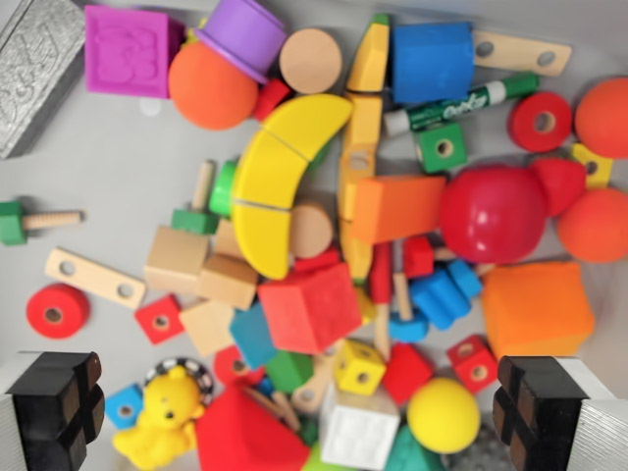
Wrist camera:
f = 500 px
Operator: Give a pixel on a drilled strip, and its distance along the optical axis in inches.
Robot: [520, 53], 15.2 in
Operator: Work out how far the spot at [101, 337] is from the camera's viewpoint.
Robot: 17.6 in.
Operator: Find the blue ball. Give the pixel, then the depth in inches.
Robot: I can't answer that: there isn't a blue ball in the photo.
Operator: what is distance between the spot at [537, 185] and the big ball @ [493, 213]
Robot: 1.7 in.
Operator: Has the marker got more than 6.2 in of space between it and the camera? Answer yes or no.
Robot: Yes.
